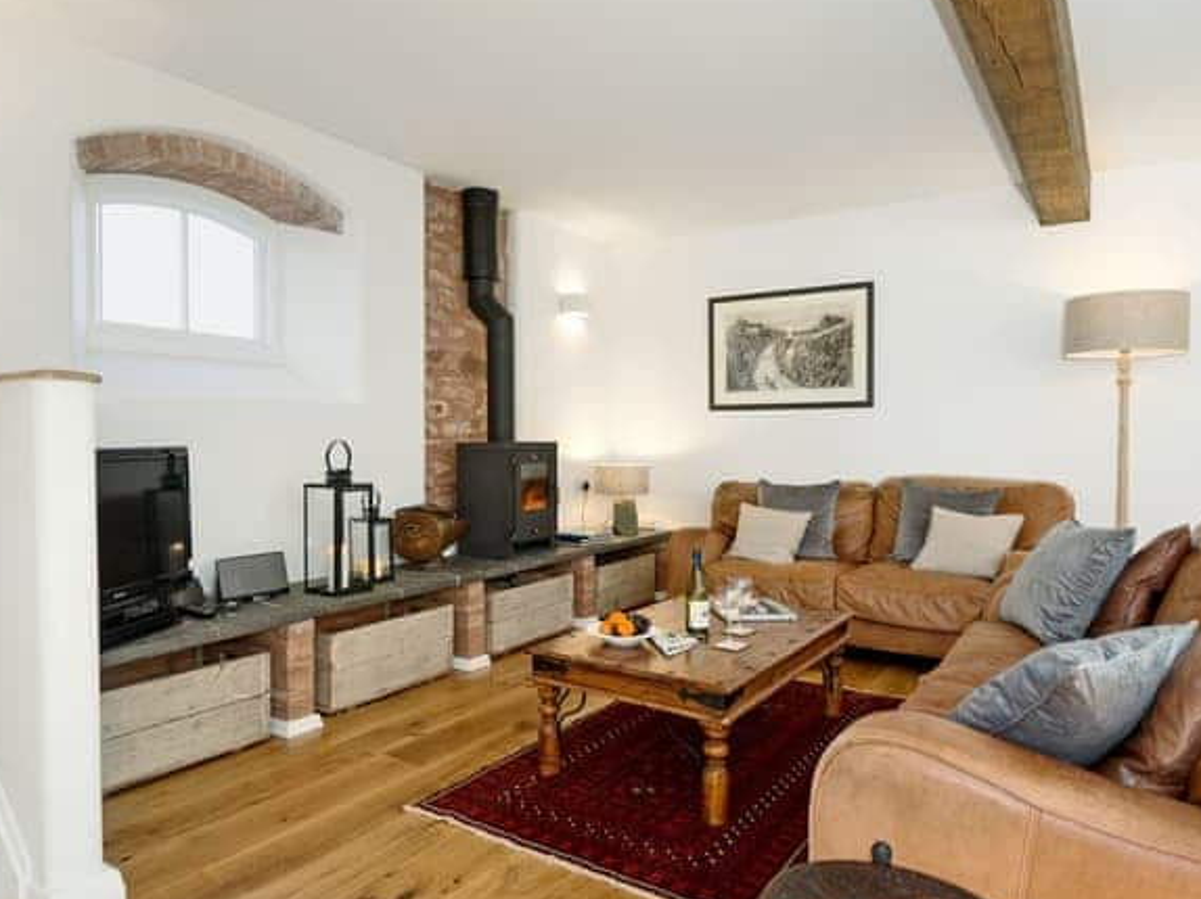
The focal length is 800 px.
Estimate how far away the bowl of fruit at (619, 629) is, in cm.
276.6
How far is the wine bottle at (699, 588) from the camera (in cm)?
291.8
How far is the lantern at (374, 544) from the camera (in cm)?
351.2
